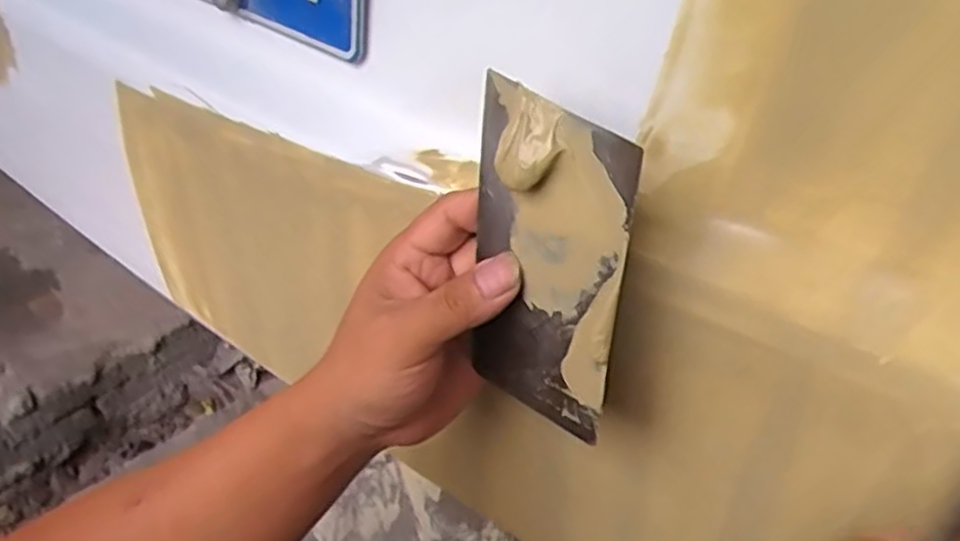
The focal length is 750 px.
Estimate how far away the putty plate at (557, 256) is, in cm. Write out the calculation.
Edges: (489, 70), (593, 442)
Real span ≈ 15.3 cm
Span in pixels = √((593 − 489)² + (442 − 70)²) = 386 px
Distance = focal length × real span / span in pixels = 750 × 15.3 / 386 = 29.7 cm
